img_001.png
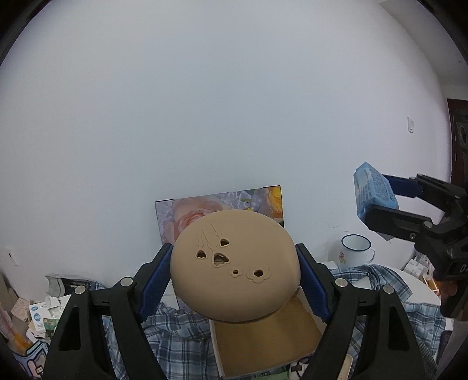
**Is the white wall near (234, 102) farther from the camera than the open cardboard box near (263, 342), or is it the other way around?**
the white wall

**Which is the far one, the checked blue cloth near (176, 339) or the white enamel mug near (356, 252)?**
the white enamel mug

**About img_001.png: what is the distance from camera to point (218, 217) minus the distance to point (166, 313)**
-250 millimetres

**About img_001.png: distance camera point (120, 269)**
406 millimetres

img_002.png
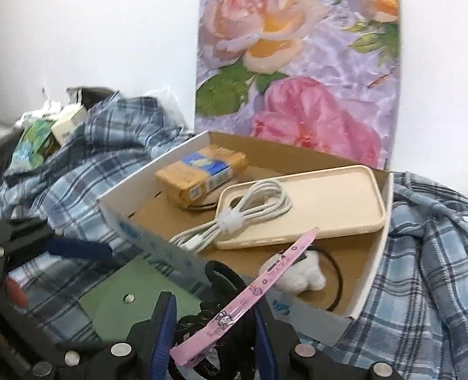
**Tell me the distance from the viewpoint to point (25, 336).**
81 millimetres

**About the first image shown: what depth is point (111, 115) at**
322 millimetres

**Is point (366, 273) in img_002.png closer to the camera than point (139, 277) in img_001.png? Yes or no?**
no

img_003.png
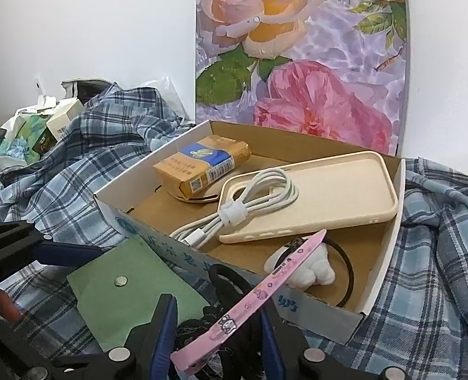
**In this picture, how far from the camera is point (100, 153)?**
357 millimetres

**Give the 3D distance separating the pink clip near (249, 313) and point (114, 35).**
640 millimetres

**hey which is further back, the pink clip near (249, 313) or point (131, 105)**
point (131, 105)

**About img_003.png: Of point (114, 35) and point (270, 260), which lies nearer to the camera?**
point (270, 260)

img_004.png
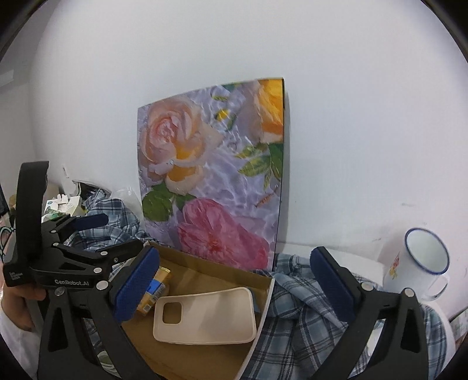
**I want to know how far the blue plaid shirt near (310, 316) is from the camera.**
169 millimetres

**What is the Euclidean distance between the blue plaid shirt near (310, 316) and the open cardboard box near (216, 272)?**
156 millimetres

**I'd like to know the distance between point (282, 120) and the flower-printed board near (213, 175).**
128 millimetres

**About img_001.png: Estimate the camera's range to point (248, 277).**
87 millimetres

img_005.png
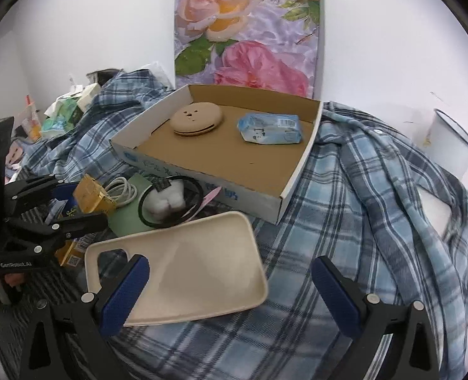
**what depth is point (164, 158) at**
241 millimetres

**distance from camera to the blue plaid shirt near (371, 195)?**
157 millimetres

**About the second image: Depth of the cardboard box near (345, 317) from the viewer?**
121 millimetres

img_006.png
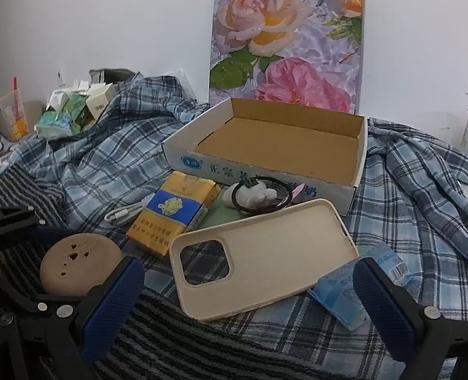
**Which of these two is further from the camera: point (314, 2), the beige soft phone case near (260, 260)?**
point (314, 2)

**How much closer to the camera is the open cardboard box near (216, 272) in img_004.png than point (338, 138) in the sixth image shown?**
91 millimetres

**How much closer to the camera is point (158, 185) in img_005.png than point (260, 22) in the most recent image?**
224 millimetres

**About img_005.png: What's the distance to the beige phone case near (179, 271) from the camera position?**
131 millimetres

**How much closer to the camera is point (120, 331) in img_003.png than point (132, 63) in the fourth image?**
134 millimetres

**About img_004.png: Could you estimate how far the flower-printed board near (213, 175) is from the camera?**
270 millimetres

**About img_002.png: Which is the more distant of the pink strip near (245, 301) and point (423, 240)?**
point (423, 240)

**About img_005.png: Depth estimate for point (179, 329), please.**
111 millimetres

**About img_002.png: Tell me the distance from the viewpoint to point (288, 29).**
301 millimetres

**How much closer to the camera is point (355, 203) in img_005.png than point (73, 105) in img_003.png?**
281 millimetres

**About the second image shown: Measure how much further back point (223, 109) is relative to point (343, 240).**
170 millimetres

